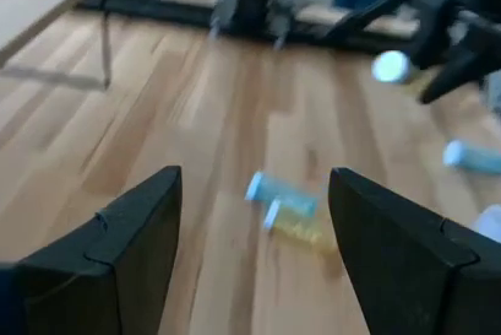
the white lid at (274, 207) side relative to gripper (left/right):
Right.
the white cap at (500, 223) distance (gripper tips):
286 millimeters.
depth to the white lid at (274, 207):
346 millimeters.
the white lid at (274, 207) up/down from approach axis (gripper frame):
Down 137 millimeters.
